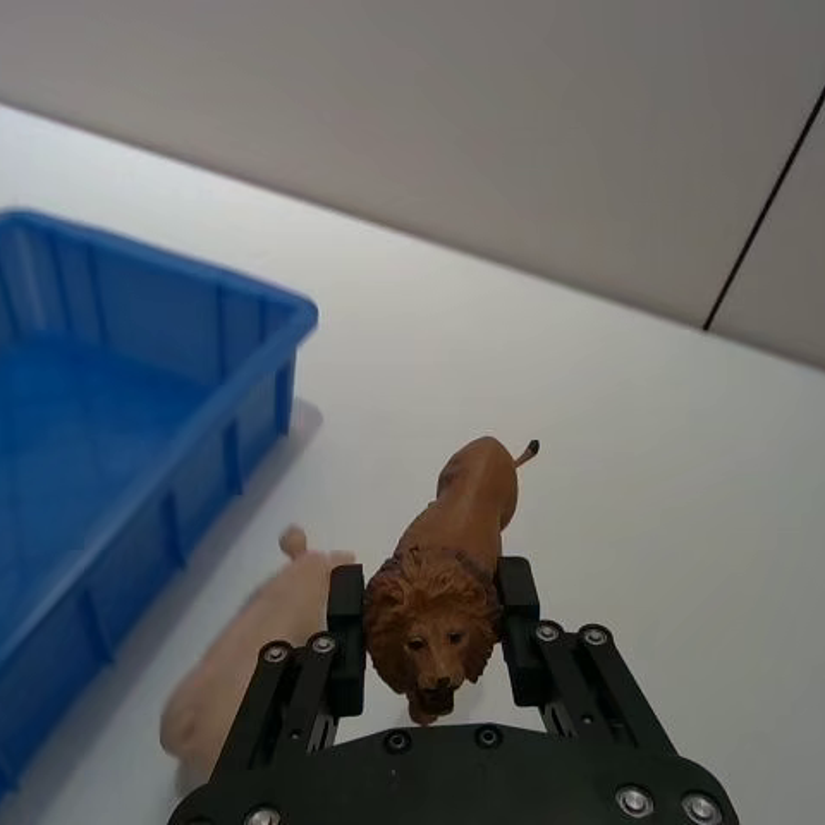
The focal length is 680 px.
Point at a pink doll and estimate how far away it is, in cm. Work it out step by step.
Pixel: (236, 672)
Edge pixels: (177, 758), (324, 550)
Size in the image = √((324 - 177)² + (758 - 550)²) = 255 px
Actual size ≈ 8.4 cm
Depth = focal length × actual size / size in the image = 680 × 8.4 / 255 = 22.4 cm
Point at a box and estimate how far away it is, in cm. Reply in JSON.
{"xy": [236, 449], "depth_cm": 29.9}
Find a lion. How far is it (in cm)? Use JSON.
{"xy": [471, 502], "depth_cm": 18.0}
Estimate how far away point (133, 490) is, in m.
0.226
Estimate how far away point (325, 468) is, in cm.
35.0
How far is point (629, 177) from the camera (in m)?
0.473
